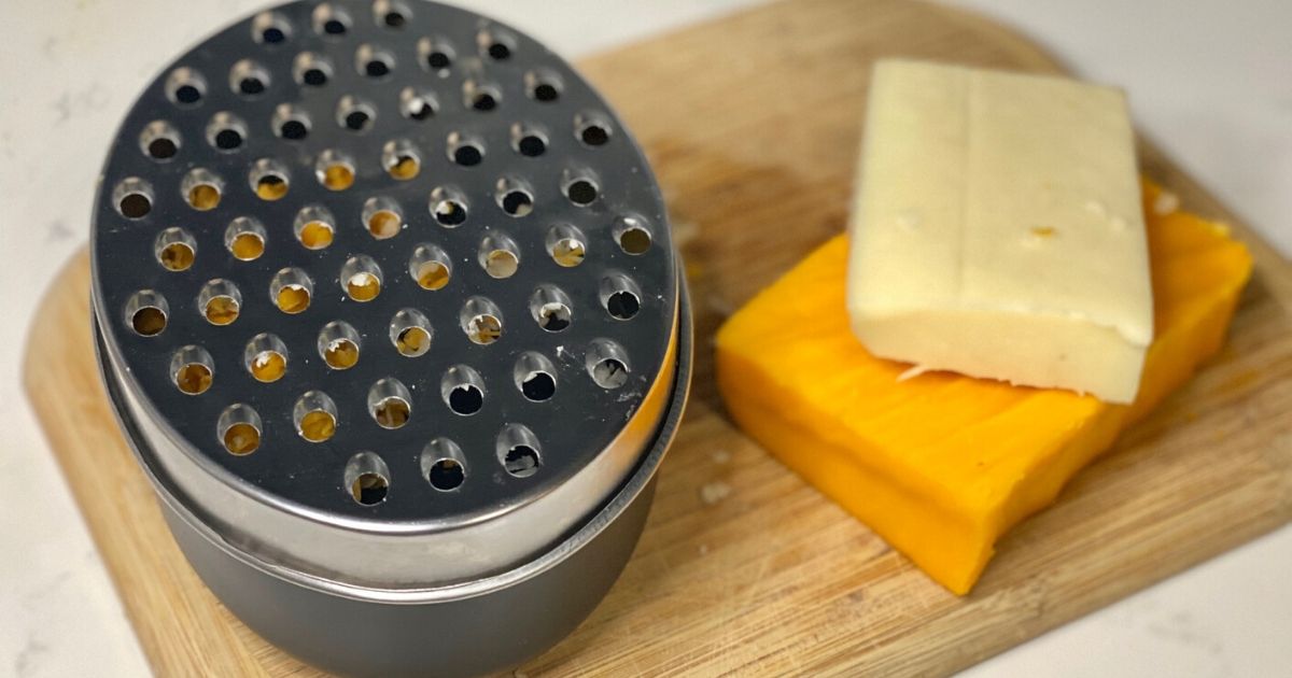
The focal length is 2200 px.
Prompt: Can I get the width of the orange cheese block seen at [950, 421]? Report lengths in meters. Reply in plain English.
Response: About 0.070 m.

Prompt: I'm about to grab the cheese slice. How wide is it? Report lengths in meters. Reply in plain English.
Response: 0.062 m

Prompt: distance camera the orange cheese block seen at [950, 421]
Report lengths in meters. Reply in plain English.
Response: 0.408 m.

